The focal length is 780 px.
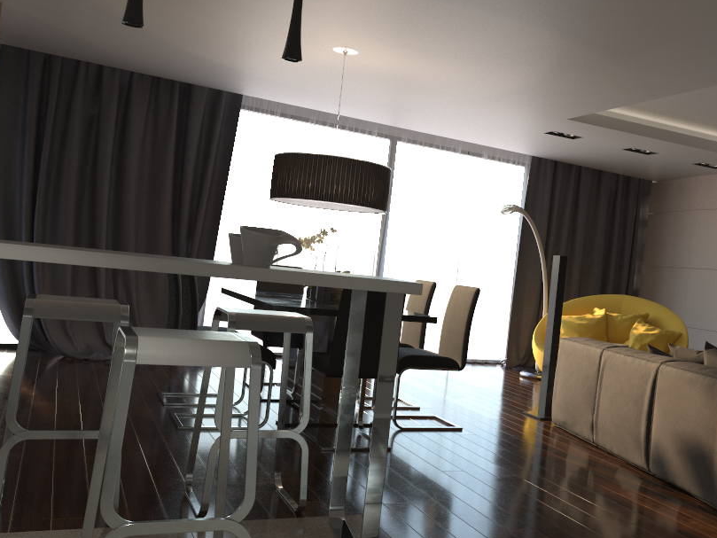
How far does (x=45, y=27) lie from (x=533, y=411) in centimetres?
463

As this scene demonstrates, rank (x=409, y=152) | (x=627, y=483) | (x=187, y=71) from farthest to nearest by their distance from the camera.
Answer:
(x=409, y=152) → (x=187, y=71) → (x=627, y=483)

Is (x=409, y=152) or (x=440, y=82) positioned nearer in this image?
(x=440, y=82)

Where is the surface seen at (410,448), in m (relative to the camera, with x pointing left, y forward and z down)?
(-0.31, 4.60, 1.05)

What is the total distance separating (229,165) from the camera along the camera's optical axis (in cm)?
768

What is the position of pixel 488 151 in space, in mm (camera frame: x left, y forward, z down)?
(-1559, 9215, -1416)

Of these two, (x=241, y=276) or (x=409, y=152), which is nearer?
(x=241, y=276)

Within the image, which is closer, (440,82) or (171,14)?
(171,14)

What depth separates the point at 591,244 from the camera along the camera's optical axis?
375 inches

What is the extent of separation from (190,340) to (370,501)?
2.92ft

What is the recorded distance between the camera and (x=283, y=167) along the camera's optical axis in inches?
204

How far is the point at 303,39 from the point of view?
208 inches

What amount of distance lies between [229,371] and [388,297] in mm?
558

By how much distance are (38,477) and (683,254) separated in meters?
7.60

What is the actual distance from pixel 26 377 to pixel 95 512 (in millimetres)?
3850

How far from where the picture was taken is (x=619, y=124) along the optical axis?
270 inches

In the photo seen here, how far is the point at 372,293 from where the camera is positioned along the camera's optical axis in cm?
439

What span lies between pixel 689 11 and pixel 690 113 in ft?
10.2

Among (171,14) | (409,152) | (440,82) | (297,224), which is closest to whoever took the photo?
(171,14)

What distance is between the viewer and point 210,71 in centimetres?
664

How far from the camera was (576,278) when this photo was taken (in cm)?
937

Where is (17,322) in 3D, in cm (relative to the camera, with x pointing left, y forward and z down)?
(286, 707, 45)

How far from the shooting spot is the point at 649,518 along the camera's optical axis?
3.53m
